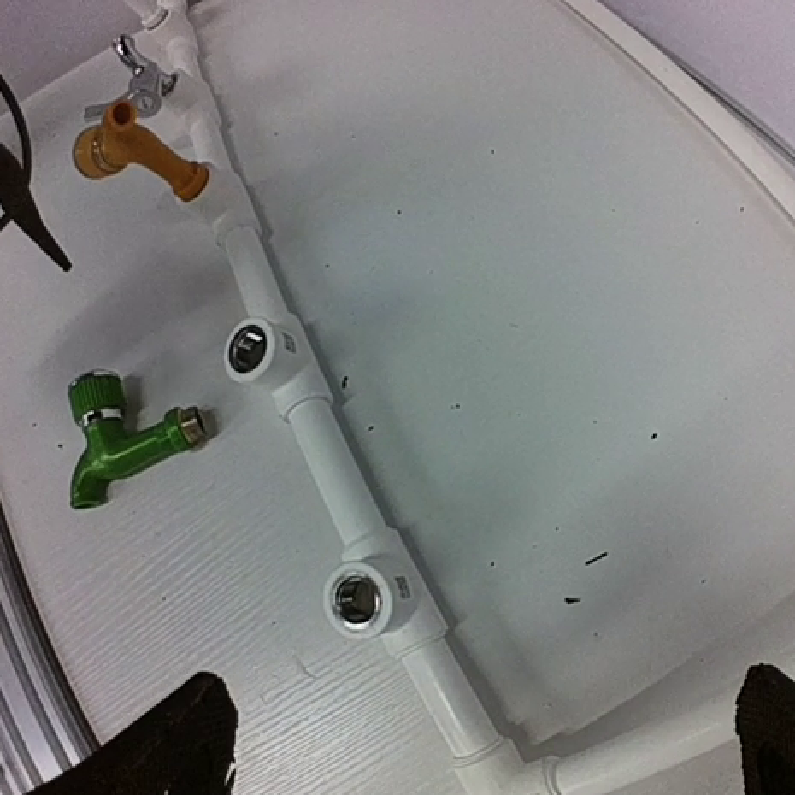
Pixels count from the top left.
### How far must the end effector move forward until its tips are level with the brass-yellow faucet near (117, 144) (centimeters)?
26.5 cm.

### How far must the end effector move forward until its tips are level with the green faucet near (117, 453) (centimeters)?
21.1 cm.

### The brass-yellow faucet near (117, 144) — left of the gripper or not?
Yes.

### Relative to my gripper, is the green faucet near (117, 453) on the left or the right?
Confirmed: left.

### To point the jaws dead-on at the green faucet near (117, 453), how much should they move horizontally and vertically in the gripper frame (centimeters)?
Move 23.2 cm to the left and 7.7 cm down.

